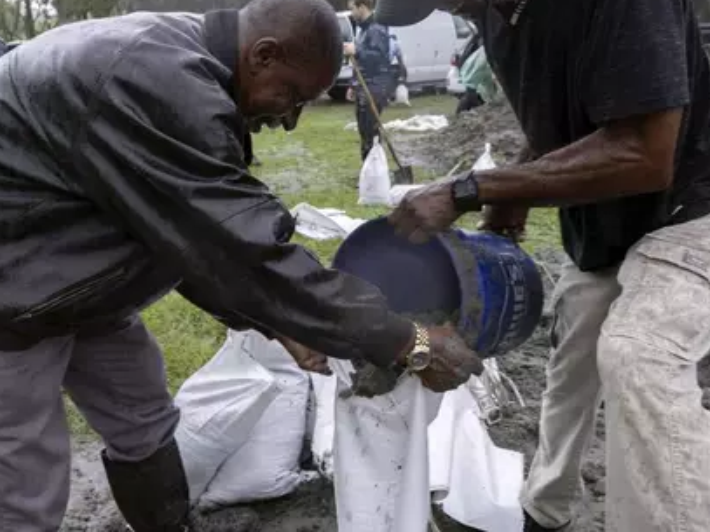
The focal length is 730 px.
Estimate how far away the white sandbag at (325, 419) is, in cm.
257.4
